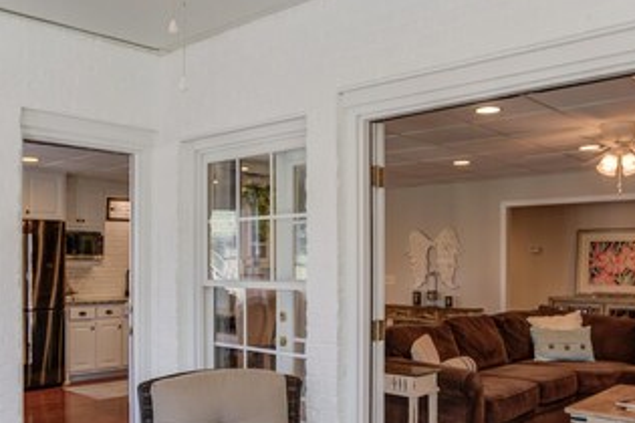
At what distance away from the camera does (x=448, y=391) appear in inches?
180

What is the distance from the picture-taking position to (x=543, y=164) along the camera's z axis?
725cm

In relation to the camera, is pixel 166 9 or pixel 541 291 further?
pixel 541 291

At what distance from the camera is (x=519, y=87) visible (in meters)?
2.71

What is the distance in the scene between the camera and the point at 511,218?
345 inches

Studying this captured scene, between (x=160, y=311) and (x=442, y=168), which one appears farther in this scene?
(x=442, y=168)

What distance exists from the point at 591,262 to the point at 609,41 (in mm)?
8102

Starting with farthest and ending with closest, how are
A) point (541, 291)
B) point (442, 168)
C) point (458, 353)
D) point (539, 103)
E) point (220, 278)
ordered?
point (541, 291)
point (442, 168)
point (458, 353)
point (539, 103)
point (220, 278)

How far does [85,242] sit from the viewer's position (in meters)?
7.65

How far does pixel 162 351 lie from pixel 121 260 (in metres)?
4.52

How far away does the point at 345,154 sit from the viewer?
3.19 m

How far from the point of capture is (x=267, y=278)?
3.67m

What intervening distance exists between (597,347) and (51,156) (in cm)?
566

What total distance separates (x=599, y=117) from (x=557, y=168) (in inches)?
97.4

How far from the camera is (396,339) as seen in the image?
17.0 ft

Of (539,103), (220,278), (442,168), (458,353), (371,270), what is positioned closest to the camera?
(371,270)

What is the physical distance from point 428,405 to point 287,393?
1.90 meters

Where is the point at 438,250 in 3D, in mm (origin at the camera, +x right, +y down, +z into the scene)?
(1560, 539, 8816)

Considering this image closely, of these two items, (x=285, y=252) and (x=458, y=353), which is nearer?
(x=285, y=252)

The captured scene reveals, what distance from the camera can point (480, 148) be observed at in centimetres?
628

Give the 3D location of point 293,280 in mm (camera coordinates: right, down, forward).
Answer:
(-133, 377, 3528)

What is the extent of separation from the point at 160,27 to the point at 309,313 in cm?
176

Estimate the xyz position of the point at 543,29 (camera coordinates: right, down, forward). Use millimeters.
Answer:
(826, -661, 2609)
